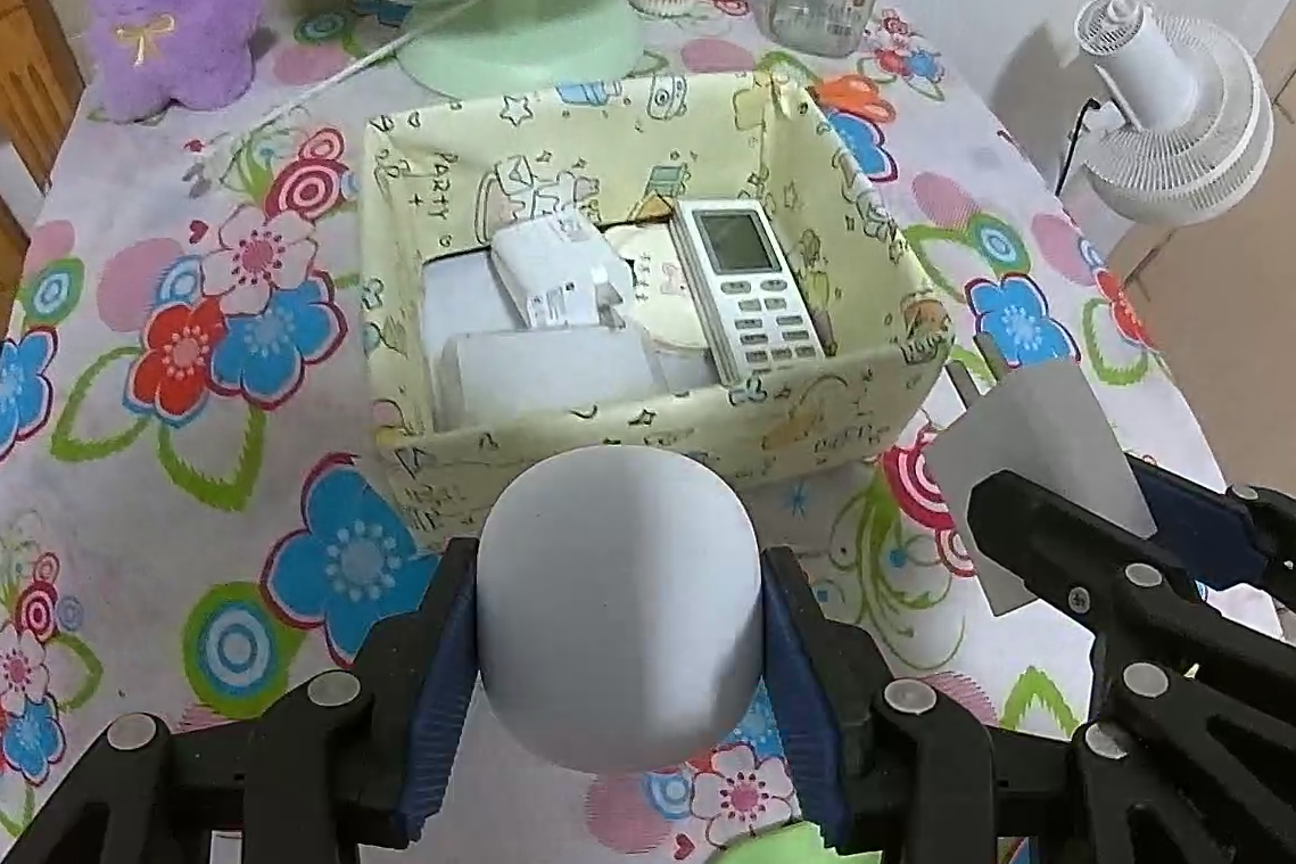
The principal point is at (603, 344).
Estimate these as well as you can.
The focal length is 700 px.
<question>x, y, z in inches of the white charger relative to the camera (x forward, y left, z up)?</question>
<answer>(11.3, 1.0, 1.7)</answer>
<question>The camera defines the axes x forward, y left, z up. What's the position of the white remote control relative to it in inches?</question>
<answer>(12.0, -2.4, 1.5)</answer>
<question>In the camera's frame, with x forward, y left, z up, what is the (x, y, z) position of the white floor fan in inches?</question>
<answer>(22.0, -25.1, 11.5)</answer>
